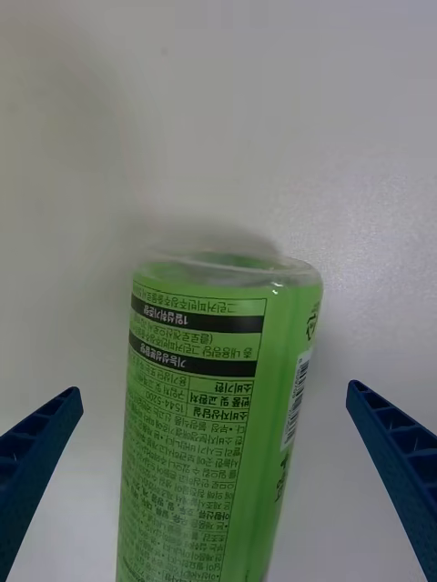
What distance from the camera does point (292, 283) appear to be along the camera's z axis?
0.333 ft

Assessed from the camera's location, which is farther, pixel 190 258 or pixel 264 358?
pixel 190 258

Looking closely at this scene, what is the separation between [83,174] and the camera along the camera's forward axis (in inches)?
5.84

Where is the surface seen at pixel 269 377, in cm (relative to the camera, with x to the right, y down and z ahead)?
(1.5, 2.4, 10.2)

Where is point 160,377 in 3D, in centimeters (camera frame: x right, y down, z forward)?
(-1.7, 2.5, 10.6)

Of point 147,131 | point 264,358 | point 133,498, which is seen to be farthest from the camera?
point 147,131

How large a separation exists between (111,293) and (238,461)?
0.292 feet

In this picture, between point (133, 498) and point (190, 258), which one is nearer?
point (133, 498)

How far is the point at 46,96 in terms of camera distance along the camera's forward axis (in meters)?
0.143

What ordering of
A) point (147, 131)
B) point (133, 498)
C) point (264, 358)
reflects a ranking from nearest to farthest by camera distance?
point (264, 358), point (133, 498), point (147, 131)

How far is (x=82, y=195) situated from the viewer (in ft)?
0.492

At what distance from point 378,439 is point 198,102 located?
137mm

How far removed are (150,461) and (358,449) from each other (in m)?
0.101

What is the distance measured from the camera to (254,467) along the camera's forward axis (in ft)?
0.357

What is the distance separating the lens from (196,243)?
0.498ft

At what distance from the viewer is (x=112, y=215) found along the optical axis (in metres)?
0.151

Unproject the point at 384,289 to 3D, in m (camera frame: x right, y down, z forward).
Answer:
(0.070, -0.001, 0.149)

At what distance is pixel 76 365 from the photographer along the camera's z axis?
0.539 feet

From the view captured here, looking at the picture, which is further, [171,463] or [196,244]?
[196,244]

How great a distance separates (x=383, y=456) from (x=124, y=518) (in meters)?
0.092

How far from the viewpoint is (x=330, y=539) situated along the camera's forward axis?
0.172m

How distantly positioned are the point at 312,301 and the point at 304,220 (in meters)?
0.052

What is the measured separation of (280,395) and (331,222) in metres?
0.076
